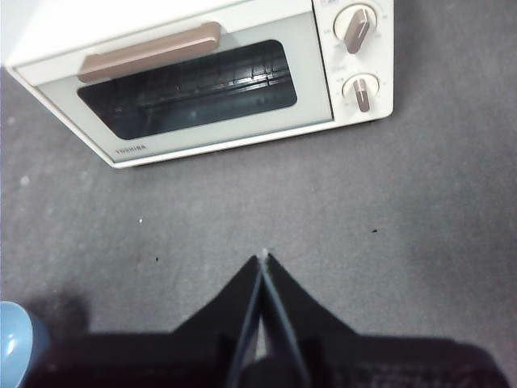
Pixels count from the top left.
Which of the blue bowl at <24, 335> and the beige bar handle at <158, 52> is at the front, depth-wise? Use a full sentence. Weighing the blue bowl at <24, 335> against the beige bar handle at <158, 52> for camera distance, the nearer is the beige bar handle.
